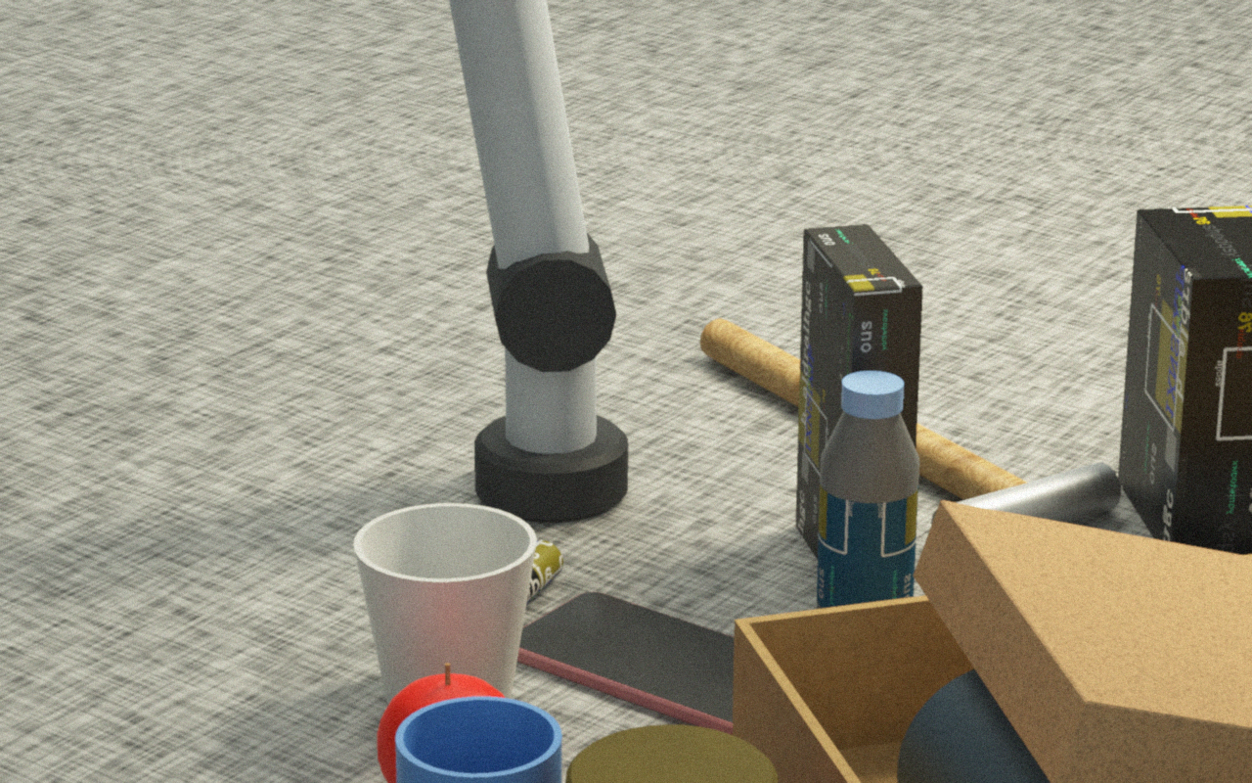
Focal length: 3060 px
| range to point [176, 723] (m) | 1.45 |
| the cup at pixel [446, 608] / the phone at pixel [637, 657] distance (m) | 0.12 |
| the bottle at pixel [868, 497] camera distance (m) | 1.50 |
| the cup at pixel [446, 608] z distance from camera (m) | 1.42 |
